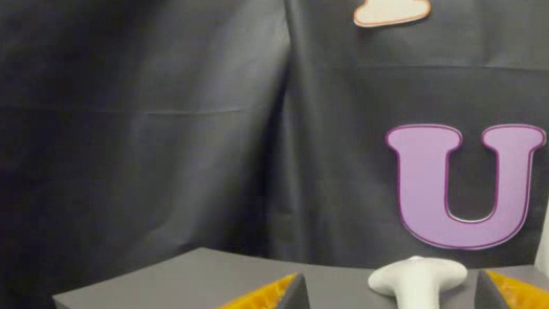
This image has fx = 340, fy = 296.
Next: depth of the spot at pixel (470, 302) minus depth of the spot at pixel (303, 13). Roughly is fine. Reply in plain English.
My estimate is -43 cm.
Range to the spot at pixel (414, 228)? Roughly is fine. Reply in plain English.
That's 66 cm.
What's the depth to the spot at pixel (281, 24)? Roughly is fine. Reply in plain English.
The camera is 69 cm from the spot at pixel (281, 24).
